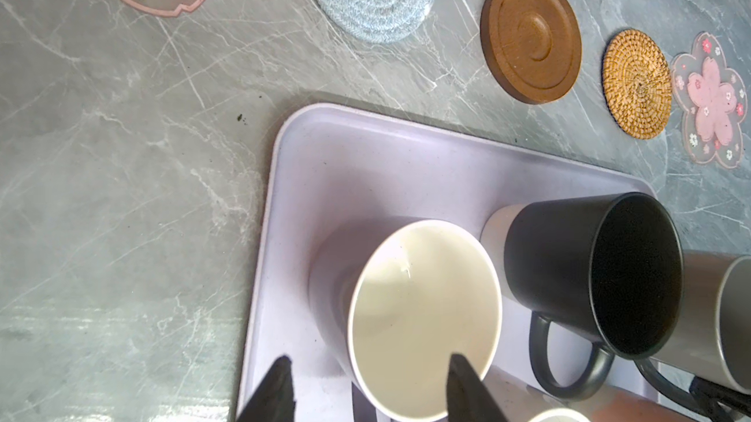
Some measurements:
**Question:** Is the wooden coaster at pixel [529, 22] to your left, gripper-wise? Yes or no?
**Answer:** No.

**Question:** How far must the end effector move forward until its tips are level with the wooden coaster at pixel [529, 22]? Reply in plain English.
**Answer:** The wooden coaster at pixel [529, 22]: 29.7 centimetres.

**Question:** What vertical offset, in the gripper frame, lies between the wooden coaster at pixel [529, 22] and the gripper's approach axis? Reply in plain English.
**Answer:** About 3.3 centimetres up.

